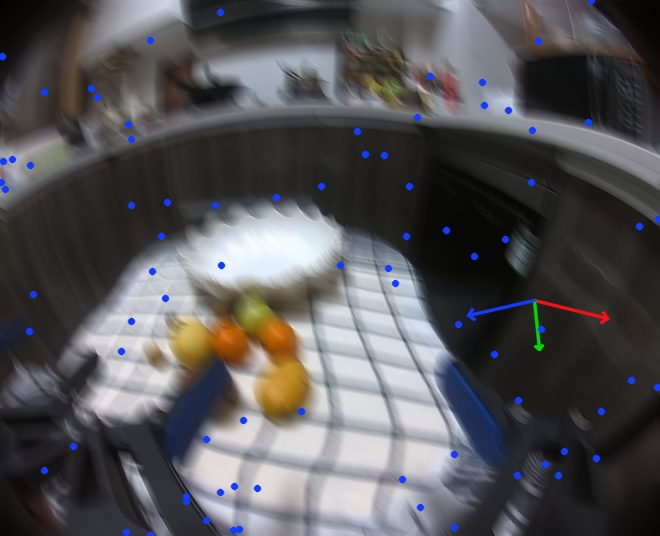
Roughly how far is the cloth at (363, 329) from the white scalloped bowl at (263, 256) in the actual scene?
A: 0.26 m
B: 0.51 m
A
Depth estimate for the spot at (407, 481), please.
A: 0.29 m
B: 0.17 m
B
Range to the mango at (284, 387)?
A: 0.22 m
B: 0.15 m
A
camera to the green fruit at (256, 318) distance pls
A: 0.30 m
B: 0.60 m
A
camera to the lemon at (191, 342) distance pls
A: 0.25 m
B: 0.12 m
A
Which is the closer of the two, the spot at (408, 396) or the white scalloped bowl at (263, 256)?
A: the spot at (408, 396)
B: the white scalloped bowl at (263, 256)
A
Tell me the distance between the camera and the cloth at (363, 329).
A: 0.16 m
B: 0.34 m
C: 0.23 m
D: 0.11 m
B
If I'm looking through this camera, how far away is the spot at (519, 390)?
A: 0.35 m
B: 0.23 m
A
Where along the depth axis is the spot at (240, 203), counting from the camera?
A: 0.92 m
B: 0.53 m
A
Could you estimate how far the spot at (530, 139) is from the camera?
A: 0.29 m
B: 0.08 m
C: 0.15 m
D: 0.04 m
A
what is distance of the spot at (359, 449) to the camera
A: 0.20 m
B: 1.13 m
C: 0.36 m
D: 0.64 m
A
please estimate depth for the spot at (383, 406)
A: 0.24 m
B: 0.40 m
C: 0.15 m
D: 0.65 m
A
